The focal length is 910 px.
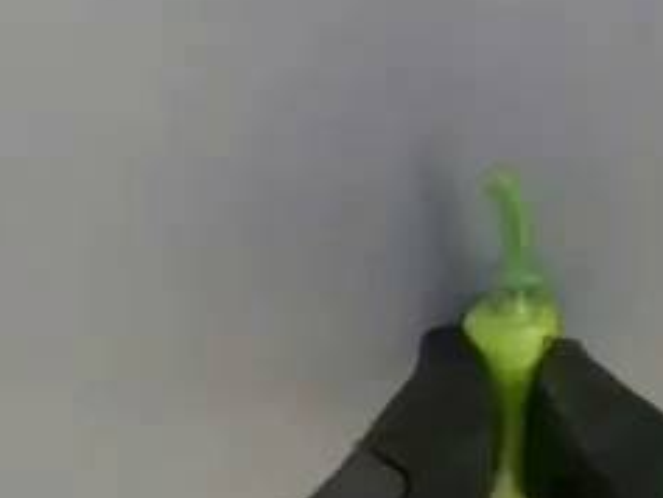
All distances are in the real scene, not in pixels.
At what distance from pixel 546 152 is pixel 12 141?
0.199 feet

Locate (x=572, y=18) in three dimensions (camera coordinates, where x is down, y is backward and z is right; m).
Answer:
(-0.026, -0.100, 0.027)

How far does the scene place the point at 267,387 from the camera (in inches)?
4.64

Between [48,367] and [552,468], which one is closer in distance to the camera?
[552,468]

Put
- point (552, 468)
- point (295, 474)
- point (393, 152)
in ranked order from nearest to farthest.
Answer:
1. point (552, 468)
2. point (393, 152)
3. point (295, 474)

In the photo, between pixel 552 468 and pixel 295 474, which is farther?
pixel 295 474

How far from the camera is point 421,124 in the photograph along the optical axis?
0.341ft

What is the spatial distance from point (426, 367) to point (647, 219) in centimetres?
4.0

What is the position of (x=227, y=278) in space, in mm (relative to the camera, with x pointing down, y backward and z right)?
(3, -109, -12)

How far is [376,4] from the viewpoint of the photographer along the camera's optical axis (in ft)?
0.316

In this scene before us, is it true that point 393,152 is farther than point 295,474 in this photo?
No

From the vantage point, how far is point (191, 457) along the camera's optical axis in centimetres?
12.1

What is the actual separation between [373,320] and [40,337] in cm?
4.0

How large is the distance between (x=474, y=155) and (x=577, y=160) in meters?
0.013

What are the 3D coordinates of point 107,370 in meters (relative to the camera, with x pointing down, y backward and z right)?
(0.015, -0.113, -0.027)

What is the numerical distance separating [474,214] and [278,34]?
0.107ft

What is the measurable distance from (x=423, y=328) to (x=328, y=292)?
1.4 cm

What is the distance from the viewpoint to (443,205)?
0.358 feet

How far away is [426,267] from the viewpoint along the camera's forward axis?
11.3 centimetres

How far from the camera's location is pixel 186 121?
9.9 cm

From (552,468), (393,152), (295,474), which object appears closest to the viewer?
(552,468)

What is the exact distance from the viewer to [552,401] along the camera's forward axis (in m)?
0.085

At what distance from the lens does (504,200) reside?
10.8cm
